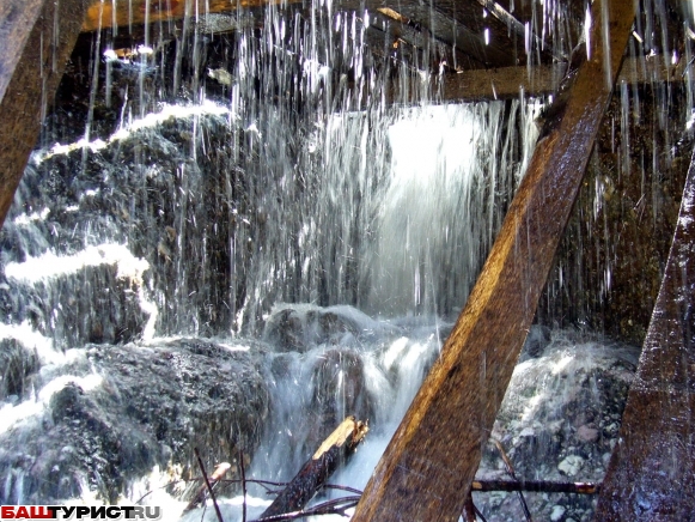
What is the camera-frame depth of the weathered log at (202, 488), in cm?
374.2
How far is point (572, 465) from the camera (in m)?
4.074
